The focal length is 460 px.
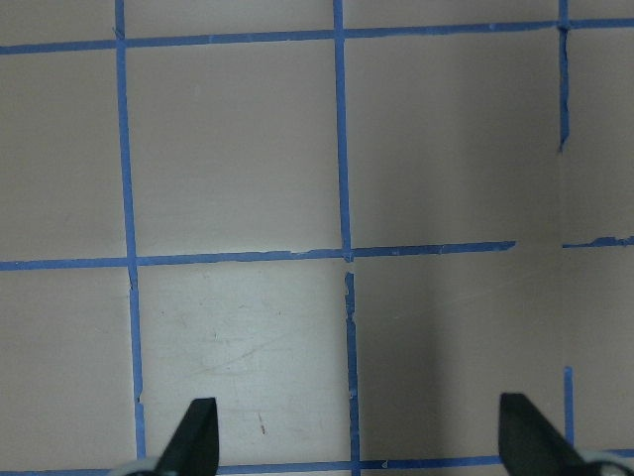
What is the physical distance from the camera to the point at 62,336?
51.2 centimetres

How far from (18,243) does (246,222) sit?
256 mm

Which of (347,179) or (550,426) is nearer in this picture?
(550,426)

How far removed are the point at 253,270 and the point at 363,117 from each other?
0.207 metres

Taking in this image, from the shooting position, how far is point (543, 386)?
0.511m

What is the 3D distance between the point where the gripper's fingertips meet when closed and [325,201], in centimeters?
35.9

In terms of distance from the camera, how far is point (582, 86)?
1.643 ft

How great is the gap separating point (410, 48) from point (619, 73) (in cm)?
23.1

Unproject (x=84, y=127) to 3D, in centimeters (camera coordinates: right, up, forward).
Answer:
(-26.1, 12.1, 50.5)

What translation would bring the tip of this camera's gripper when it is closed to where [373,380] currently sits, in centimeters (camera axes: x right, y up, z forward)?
(4.7, -10.1, 35.1)

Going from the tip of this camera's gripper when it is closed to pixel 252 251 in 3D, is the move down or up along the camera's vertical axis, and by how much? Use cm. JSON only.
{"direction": "up", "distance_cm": 4.3}

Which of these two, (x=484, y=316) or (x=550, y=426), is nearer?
(x=550, y=426)

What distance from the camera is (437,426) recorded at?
0.513 metres

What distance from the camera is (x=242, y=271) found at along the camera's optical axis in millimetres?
509

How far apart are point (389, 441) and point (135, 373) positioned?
0.969ft

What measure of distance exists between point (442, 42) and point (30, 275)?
0.524m

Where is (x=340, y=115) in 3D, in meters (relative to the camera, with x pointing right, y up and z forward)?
(0.021, 0.133, 0.503)

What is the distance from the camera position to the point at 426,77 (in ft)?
1.645

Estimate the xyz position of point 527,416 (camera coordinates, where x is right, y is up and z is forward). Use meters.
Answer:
(0.058, -0.050, 0.128)

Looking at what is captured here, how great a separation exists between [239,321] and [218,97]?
248 millimetres

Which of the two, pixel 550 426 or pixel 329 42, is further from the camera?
pixel 329 42

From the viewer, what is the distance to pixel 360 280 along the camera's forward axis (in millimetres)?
508

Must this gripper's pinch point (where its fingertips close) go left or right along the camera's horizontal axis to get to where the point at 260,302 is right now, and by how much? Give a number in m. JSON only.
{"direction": "left", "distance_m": 0.080}

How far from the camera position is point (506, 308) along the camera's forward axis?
50.9 cm

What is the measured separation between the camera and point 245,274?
1.669 ft
